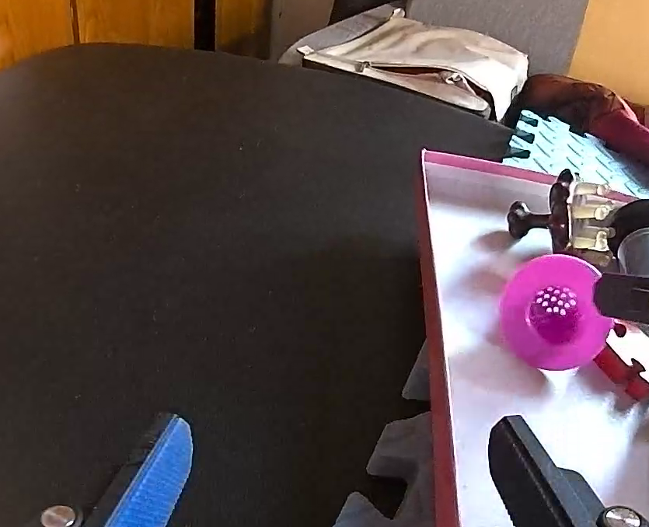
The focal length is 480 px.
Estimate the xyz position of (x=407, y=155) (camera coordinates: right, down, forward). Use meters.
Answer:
(0.070, -0.092, 0.393)

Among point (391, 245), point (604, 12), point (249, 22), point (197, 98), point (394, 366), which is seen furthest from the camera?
point (249, 22)

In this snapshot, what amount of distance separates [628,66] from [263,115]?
82.4 cm

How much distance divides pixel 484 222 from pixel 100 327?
0.244 meters

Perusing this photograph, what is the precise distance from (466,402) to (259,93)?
0.392m

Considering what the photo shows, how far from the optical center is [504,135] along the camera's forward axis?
0.445 m

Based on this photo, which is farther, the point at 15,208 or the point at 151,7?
the point at 151,7

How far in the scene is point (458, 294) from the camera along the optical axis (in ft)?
0.823

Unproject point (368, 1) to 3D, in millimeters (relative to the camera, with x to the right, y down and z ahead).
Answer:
(101, -636, 1033)

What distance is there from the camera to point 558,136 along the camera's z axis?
44.5 cm

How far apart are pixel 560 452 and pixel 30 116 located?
0.561m

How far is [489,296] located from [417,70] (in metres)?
0.439

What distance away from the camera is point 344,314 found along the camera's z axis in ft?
0.826

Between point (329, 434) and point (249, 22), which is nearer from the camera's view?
point (329, 434)

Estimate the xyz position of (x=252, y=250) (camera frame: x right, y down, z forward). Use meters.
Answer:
(-0.043, -0.008, 0.287)

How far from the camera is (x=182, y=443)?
107 millimetres

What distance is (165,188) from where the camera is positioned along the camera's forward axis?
0.337 meters

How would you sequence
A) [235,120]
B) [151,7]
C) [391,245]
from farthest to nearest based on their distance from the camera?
[151,7]
[235,120]
[391,245]

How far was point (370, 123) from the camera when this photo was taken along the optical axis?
0.438 m

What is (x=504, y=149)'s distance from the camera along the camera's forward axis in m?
0.417

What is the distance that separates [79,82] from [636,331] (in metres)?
0.619

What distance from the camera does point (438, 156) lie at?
0.308m

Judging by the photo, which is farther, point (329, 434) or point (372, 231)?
point (372, 231)
